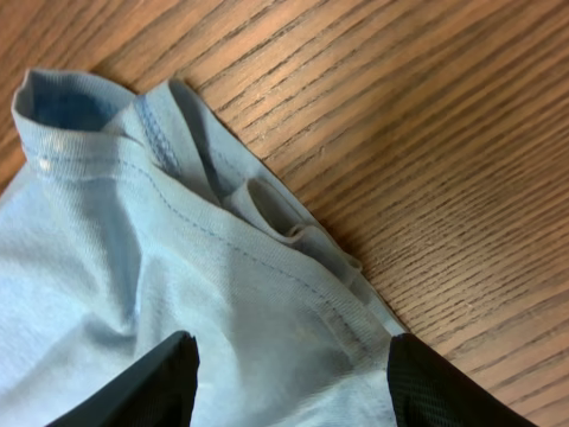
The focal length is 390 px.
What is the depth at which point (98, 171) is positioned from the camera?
123 mm

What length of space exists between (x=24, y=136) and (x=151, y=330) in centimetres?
8.3

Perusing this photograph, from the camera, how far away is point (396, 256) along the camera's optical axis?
0.471 ft

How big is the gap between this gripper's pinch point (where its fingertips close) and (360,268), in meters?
0.055

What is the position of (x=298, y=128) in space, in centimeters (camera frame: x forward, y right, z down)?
(13.4, 0.5, -3.0)

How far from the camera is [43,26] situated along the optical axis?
13.5 centimetres

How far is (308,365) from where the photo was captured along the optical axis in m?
0.151

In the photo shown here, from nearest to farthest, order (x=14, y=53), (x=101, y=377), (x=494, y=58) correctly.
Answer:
(x=494, y=58) → (x=14, y=53) → (x=101, y=377)

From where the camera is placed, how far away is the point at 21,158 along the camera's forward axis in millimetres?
152

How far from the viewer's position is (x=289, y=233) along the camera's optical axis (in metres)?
0.139

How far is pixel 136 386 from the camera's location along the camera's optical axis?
0.065m

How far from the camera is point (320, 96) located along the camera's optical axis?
0.130m

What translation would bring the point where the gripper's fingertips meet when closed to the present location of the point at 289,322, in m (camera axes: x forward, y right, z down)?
(0.050, 0.000, 0.006)

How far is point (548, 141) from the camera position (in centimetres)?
12.4

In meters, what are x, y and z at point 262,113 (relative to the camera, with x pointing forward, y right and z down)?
(0.134, -0.008, -0.035)

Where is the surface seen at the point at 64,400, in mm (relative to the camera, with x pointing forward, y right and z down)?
(169, -96, 82)

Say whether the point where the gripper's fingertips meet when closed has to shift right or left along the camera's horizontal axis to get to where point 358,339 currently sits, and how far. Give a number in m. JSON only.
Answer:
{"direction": "right", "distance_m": 0.026}

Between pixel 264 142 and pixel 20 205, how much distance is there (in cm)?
9.3

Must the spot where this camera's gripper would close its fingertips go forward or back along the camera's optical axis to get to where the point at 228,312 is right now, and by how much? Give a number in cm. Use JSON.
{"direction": "forward", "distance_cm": 5.0}

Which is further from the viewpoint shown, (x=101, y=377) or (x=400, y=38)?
(x=101, y=377)

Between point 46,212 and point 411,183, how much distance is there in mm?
132

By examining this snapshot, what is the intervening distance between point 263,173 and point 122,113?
51 millimetres

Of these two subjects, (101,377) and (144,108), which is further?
(101,377)

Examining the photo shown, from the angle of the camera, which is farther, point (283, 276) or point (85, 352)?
point (85, 352)

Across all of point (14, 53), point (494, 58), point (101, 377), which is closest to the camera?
point (494, 58)

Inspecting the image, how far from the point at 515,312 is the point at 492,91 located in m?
0.083

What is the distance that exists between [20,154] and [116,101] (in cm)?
5.1
